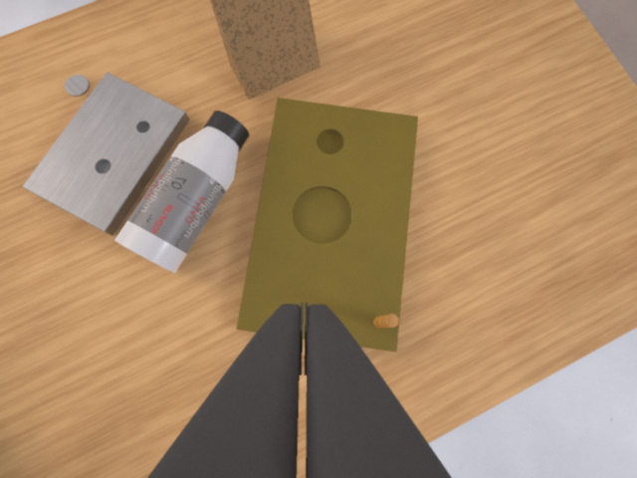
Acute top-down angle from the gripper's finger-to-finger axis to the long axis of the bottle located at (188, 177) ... 62 degrees
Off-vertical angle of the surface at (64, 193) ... 90 degrees
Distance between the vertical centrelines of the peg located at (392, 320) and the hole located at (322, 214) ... 9 cm
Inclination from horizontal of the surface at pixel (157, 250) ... 35 degrees
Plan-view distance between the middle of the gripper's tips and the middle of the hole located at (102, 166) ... 19 cm
